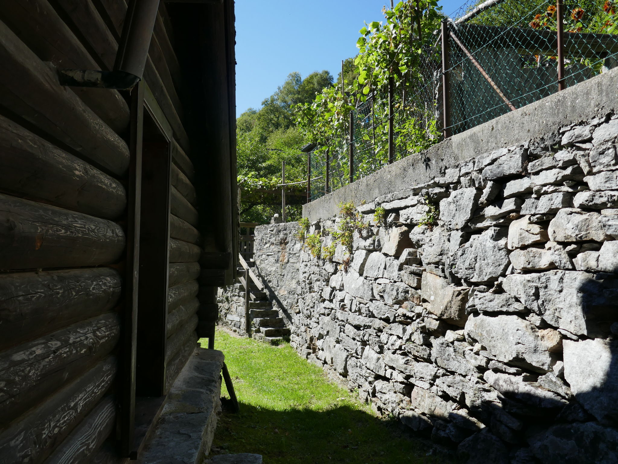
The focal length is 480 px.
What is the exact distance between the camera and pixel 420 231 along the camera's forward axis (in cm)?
480

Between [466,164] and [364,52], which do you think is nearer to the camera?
[466,164]

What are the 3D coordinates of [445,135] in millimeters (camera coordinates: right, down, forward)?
(1344, -949, 4684)

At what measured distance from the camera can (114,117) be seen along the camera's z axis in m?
2.08

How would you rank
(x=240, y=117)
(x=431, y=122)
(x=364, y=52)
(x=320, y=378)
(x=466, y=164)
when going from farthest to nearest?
1. (x=240, y=117)
2. (x=320, y=378)
3. (x=364, y=52)
4. (x=431, y=122)
5. (x=466, y=164)

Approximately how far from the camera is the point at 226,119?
12.4ft

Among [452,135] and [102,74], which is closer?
[102,74]

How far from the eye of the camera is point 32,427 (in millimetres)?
1338

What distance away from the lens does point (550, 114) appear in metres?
3.31

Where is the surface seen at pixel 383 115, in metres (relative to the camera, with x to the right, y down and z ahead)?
(1.01, -1.58, 6.48)

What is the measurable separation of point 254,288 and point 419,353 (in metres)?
7.49

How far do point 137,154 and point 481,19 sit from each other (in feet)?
18.7

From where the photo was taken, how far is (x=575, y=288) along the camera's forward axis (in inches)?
118

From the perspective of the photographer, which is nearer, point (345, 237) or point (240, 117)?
point (345, 237)

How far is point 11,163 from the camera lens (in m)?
1.21

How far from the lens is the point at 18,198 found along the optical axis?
4.26 feet

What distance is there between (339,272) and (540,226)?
4.15 meters

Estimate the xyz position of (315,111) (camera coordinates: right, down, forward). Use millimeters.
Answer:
(121, -2158, 8500)

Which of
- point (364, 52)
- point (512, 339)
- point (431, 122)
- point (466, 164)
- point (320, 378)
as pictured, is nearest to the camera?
point (512, 339)

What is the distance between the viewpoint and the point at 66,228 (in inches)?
60.8

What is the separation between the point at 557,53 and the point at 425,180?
159cm

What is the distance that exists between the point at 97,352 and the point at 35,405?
47 cm

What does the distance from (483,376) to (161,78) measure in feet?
10.8
